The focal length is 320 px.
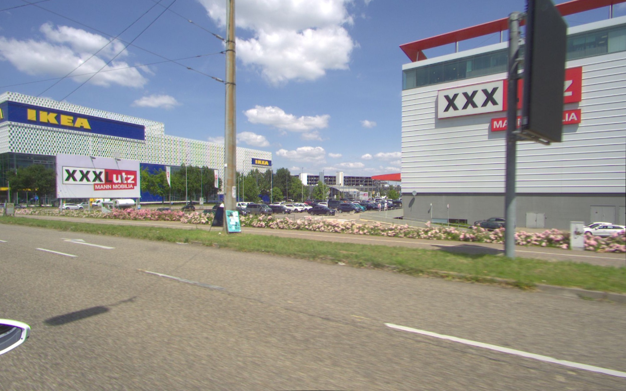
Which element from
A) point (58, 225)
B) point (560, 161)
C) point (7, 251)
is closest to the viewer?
point (7, 251)

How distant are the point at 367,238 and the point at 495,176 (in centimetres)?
4359

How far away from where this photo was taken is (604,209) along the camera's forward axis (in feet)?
136

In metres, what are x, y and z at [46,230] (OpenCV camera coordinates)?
(-13.97, 1.44, 16.72)

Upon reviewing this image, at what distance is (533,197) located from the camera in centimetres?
4556

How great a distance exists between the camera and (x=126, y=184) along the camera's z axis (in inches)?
1452

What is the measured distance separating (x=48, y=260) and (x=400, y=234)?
450 inches

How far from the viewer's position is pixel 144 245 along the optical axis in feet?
36.5

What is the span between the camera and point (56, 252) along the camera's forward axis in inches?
373

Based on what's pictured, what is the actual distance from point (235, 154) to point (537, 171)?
4742 centimetres

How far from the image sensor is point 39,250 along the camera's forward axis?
9869 millimetres

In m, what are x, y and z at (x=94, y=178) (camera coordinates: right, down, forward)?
(-23.35, -2.38, 34.05)

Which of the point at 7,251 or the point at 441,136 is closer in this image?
the point at 7,251

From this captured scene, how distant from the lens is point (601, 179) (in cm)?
4135

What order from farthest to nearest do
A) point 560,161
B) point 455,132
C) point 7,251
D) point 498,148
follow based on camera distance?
point 455,132, point 498,148, point 560,161, point 7,251

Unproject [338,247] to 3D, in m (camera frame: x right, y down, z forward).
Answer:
(0.76, 1.33, 9.58)

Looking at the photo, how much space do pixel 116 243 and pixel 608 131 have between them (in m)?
54.5

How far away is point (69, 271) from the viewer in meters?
6.94

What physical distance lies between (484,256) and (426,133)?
49329mm

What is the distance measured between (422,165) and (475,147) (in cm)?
833

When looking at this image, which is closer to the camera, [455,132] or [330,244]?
[330,244]

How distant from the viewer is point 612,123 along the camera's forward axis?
1603 inches

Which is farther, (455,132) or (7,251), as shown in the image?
(455,132)
